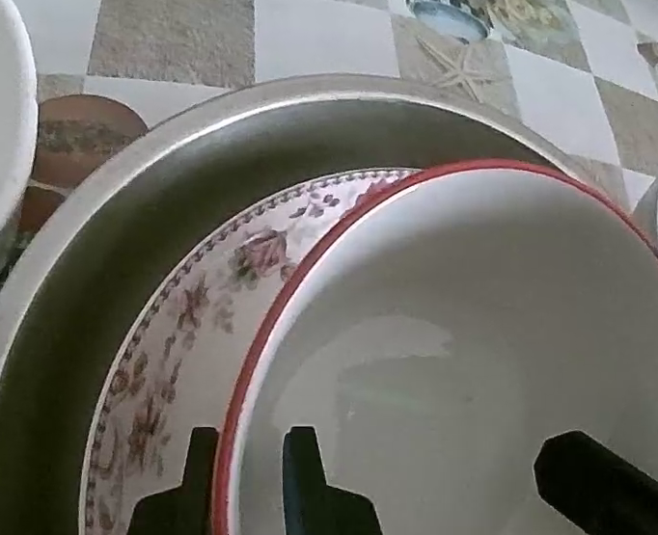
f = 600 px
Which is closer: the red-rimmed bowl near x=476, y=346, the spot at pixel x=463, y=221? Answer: spot at pixel x=463, y=221
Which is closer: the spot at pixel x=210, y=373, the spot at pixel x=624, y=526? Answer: spot at pixel x=624, y=526
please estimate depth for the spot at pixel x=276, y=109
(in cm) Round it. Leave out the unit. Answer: 15
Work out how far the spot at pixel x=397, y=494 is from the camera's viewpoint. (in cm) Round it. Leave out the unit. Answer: 14
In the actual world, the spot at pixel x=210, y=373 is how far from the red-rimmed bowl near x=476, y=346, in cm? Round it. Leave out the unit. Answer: 7
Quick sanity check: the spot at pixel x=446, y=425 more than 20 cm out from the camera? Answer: No.
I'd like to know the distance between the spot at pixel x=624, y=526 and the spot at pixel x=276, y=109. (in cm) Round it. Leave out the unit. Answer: 13
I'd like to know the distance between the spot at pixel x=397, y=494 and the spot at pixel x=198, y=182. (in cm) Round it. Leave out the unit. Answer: 9
